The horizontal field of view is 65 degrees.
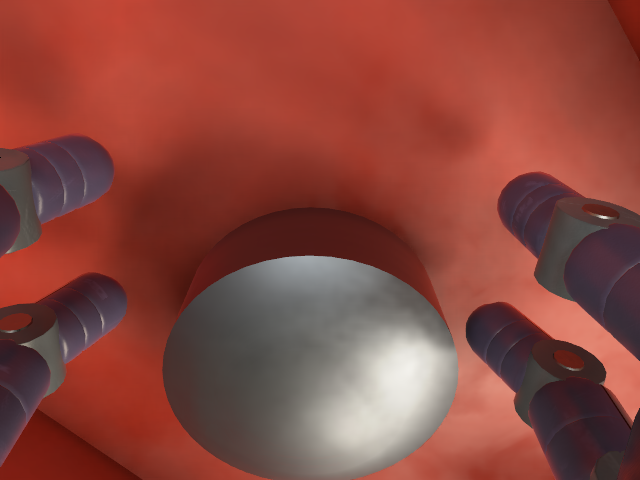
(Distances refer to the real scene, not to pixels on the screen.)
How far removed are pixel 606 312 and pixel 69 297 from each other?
13.6cm

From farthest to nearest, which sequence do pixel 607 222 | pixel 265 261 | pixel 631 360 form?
pixel 631 360
pixel 265 261
pixel 607 222

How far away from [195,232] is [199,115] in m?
0.04

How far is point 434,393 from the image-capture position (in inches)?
6.31

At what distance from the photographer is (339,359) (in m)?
0.15

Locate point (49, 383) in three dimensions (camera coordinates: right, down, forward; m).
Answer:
(-0.070, 0.037, 0.130)

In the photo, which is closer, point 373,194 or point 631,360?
point 373,194

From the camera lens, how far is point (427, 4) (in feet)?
0.48

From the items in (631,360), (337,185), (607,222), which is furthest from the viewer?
(631,360)

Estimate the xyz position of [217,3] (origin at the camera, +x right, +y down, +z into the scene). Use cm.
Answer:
(-3.0, -6.8, 14.6)

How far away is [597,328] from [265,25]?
0.17 m

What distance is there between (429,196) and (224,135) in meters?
0.07

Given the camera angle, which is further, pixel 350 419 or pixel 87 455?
pixel 87 455

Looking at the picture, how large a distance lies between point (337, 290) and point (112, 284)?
0.07 metres

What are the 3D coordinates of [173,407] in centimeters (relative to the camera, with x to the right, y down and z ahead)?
(-4.9, 5.6, 16.8)

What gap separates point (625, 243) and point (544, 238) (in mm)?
23

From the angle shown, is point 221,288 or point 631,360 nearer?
point 221,288

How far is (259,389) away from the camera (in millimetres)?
152

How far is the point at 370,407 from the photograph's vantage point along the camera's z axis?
15.6cm

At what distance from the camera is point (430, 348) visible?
15.3cm

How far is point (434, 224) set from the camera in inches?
6.99

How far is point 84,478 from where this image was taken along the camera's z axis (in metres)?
0.21

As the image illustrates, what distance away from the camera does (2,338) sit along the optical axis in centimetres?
12.6
